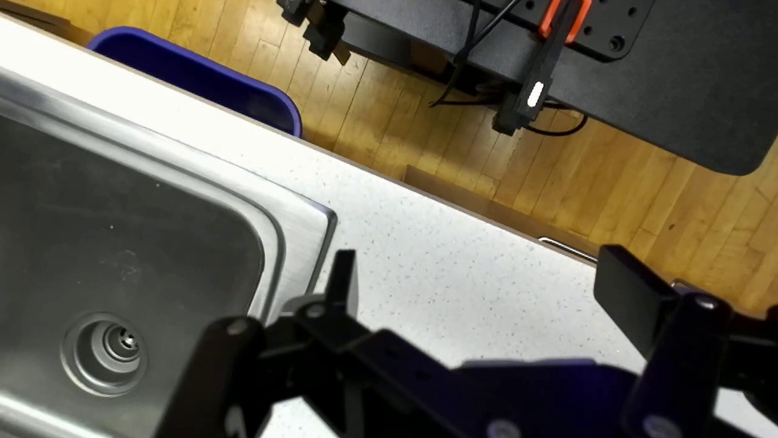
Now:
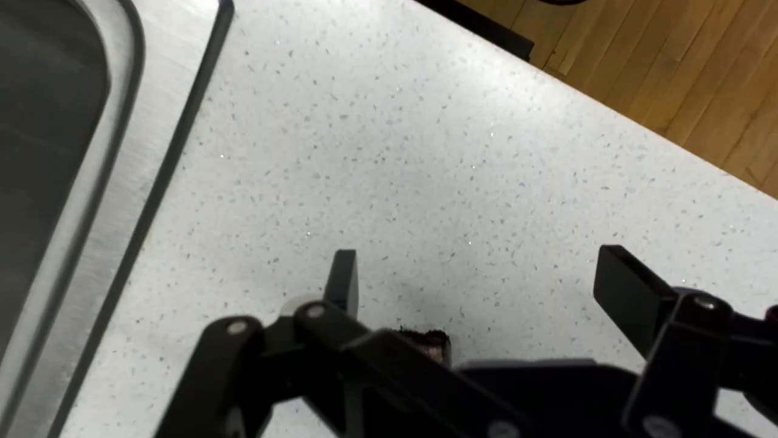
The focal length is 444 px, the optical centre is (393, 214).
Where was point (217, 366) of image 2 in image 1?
on the gripper
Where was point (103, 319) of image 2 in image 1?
hidden
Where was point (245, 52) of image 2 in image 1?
[345, 243]
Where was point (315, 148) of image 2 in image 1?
[390, 296]
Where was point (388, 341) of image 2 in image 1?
on the gripper
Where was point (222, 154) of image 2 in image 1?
hidden
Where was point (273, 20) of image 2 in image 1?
[361, 223]
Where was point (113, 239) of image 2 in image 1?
hidden
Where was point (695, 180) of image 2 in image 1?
hidden
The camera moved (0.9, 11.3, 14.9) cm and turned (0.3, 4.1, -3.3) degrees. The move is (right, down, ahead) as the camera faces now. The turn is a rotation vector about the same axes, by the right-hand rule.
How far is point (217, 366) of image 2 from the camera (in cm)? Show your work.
Match in image 1: it moves with the camera, so can't triangulate
Estimated depth ≈ 9.2 cm
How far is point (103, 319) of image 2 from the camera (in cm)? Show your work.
Match in image 1: hidden, so can't triangulate
Estimated depth ≈ 26.5 cm
